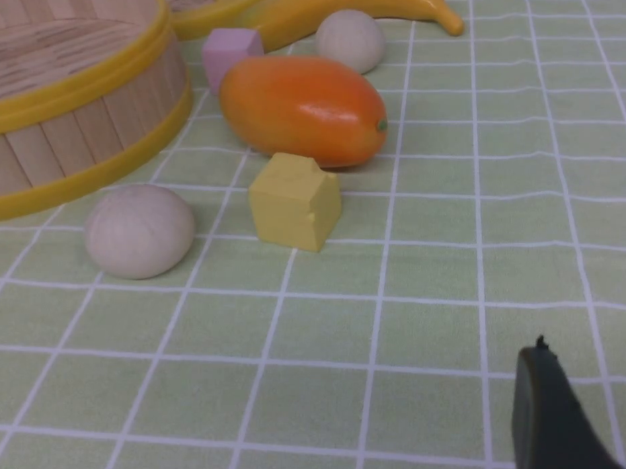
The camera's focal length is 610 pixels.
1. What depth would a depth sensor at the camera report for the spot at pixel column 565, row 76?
17in
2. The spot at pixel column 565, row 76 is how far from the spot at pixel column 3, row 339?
15in
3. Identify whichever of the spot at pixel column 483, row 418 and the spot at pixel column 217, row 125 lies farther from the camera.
the spot at pixel column 217, row 125
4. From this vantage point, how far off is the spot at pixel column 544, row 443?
3in
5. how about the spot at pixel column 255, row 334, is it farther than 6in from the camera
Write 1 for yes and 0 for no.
1
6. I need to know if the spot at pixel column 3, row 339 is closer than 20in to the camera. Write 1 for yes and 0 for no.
1
